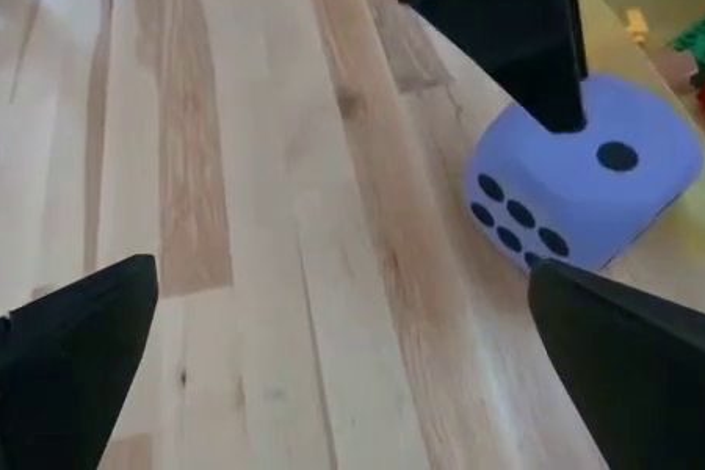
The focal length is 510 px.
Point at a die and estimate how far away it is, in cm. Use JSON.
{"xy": [580, 173], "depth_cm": 22.2}
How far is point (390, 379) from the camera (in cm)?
26.6
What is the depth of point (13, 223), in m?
0.359
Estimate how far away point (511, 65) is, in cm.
17.2
